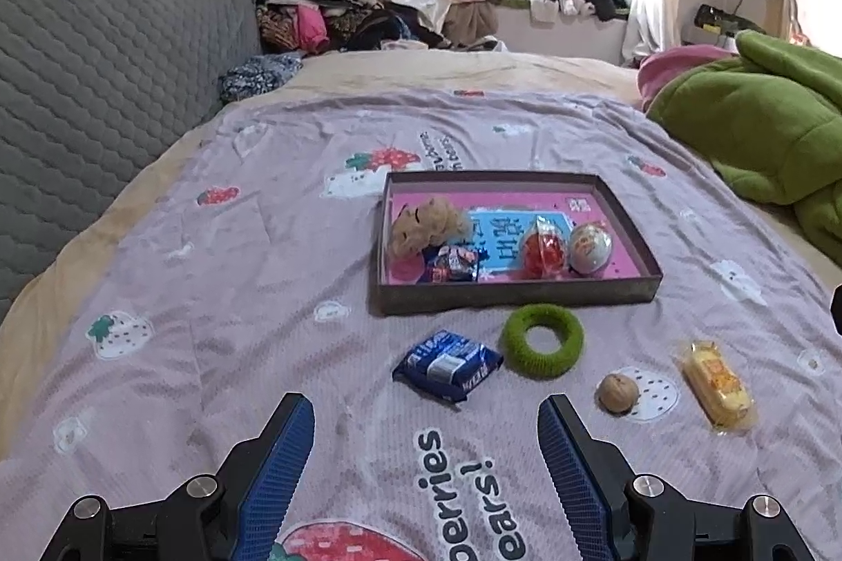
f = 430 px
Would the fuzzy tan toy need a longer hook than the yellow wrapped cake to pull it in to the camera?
yes
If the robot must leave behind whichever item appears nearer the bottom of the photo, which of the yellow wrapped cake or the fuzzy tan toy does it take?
the fuzzy tan toy
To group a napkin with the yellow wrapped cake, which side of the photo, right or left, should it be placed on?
right
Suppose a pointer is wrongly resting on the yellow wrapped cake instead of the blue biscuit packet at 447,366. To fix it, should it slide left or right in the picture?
left
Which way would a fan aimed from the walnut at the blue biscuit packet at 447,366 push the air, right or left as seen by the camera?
left
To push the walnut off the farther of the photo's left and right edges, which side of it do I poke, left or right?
right
